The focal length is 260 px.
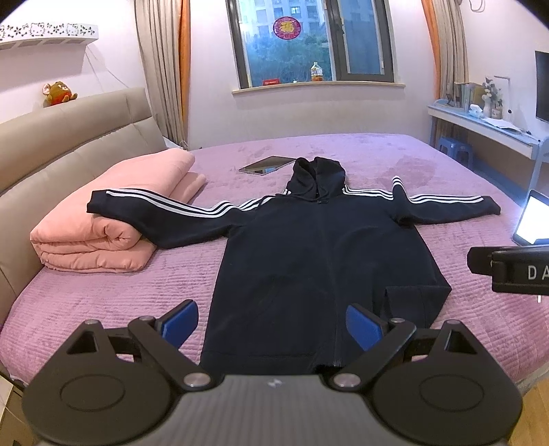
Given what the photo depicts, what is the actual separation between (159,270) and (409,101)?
2.603m

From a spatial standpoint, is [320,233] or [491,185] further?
[491,185]

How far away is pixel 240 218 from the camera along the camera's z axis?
0.761m

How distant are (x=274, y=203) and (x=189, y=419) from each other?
79.4 cm

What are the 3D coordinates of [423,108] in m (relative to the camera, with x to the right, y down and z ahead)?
(1.503, -1.373, 2.003)

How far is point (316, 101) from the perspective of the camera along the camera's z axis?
209.4 centimetres

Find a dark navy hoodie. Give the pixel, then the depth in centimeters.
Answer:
[309,261], 56.6 centimeters

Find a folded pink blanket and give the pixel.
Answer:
[112, 224]

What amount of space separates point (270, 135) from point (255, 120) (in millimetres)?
202

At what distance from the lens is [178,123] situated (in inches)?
81.60

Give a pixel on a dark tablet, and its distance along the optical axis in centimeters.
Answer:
(268, 165), 120.1 centimeters

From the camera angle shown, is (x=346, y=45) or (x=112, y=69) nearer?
(x=112, y=69)

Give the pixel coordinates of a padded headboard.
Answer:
(62, 137)

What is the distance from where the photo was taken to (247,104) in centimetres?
211.8

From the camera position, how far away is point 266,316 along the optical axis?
45.4 centimetres

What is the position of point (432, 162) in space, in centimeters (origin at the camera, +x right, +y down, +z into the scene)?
(80.2, -41.8, 107.8)

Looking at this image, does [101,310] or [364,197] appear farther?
[364,197]

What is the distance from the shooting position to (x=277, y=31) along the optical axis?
179.2 centimetres

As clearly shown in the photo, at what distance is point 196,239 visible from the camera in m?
0.709

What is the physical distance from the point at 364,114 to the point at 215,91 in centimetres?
141.7

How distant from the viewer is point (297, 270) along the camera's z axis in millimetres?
546
